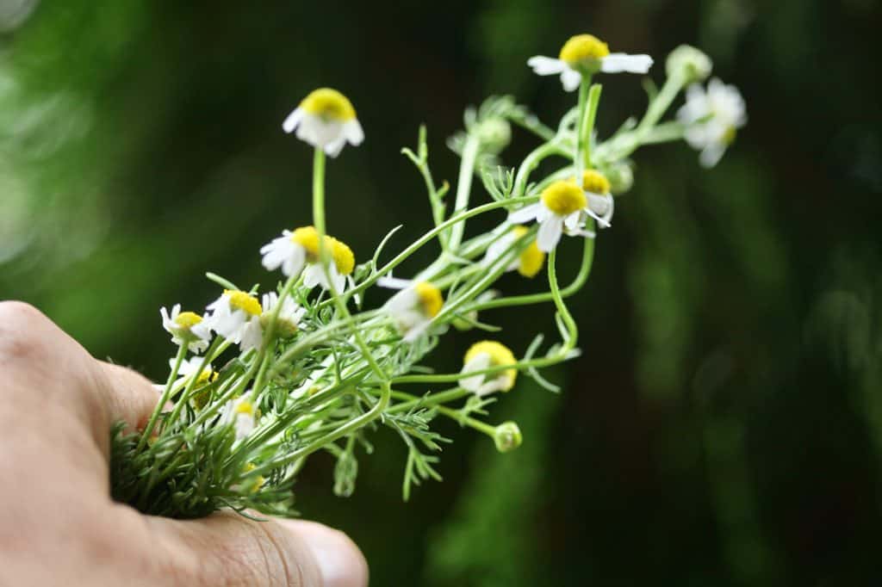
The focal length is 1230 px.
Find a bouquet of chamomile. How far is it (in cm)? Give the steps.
Pixel: (380, 352)
Opposite edges: (124, 502), (706, 65)
Span in pixels = √((706 − 124)² + (502 − 65)²) = 728 px
True span ≈ 12.7 cm
Distance from the camera = focal length × true span ÷ span in pixels = 1230 × 12.7 ÷ 728 = 21.5 cm
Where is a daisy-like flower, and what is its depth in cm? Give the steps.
Pixel: (587, 61)
Opposite edges: (526, 64), (652, 58)
Span in pixels = √((652 − 526)² + (64 − 58)²) = 126 px
True span ≈ 2.2 cm
Distance from the camera = focal length × true span ÷ span in pixels = 1230 × 2.2 ÷ 126 = 21.5 cm
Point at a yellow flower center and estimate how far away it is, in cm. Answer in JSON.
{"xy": [328, 105], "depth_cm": 18.7}
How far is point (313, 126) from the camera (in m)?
0.186
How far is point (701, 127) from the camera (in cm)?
28.1
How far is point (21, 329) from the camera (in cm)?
19.9
